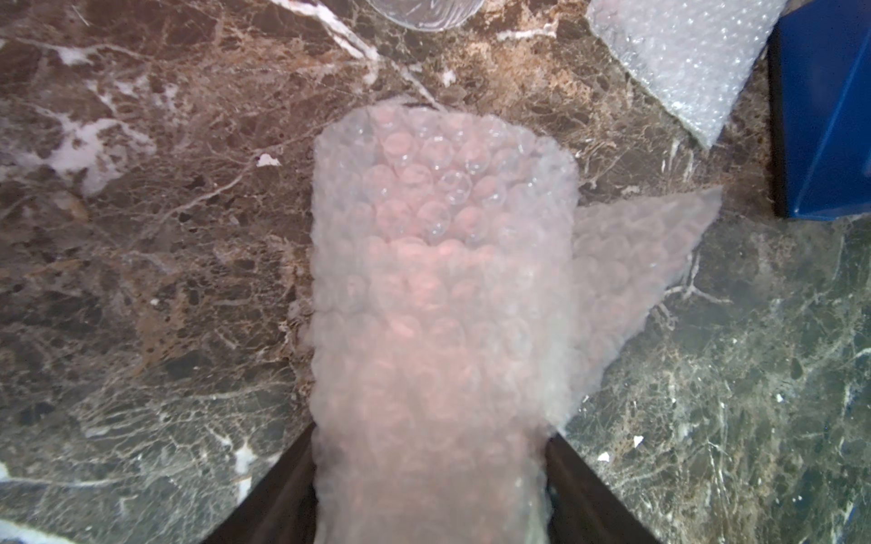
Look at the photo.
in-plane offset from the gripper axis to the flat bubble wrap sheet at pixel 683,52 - right 17.3 cm, up 11.4 cm
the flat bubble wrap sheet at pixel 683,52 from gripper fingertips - 27.6 cm
